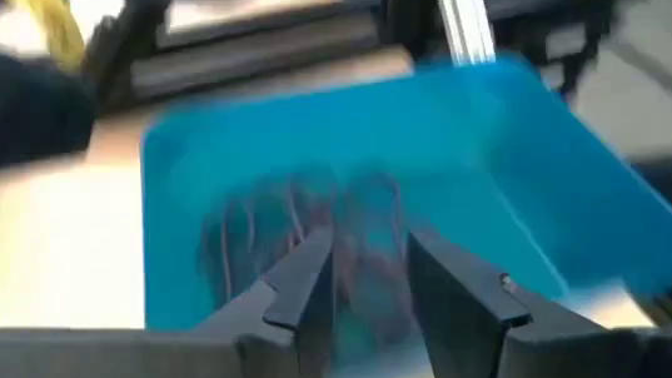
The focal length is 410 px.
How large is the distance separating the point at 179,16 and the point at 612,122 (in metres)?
1.61

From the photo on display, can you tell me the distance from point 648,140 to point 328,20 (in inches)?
60.82

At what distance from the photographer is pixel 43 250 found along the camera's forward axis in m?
0.21

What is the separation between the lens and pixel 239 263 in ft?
0.65

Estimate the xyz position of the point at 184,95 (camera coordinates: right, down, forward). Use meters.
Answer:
(-0.102, -0.063, 0.271)

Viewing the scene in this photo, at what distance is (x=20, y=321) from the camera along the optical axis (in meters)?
0.18

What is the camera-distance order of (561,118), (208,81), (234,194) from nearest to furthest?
(561,118) < (234,194) < (208,81)

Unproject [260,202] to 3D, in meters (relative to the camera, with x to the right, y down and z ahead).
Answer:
(-0.041, 0.007, 0.219)

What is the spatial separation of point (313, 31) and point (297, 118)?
14.6cm

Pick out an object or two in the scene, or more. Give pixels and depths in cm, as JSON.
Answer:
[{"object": "blue basket", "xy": [556, 167], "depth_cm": 19.6}]

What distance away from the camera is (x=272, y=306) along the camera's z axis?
65mm

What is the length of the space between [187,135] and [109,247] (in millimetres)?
78

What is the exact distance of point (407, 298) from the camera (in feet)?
0.64

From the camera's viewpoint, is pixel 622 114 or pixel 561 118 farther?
pixel 622 114

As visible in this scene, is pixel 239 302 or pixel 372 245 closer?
pixel 239 302

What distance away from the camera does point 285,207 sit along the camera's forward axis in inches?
8.64

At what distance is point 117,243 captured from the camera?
21.1cm

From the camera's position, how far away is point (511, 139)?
22.1 cm
